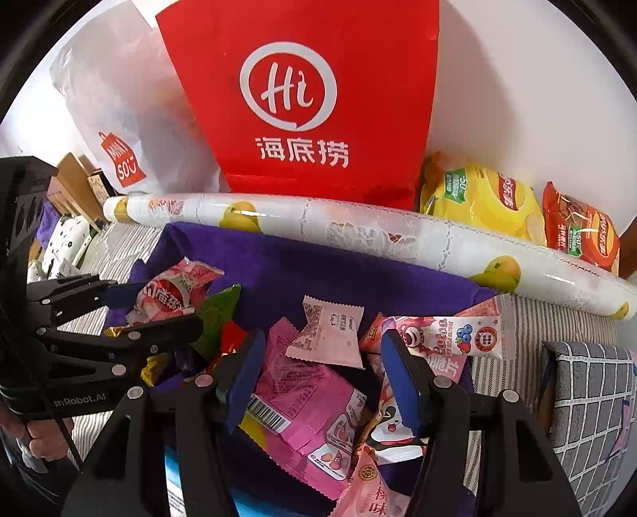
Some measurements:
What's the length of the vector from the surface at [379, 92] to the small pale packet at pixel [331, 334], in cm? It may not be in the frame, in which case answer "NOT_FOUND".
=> 17.8
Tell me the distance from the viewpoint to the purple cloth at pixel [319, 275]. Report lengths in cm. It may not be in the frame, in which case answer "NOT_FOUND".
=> 22.2
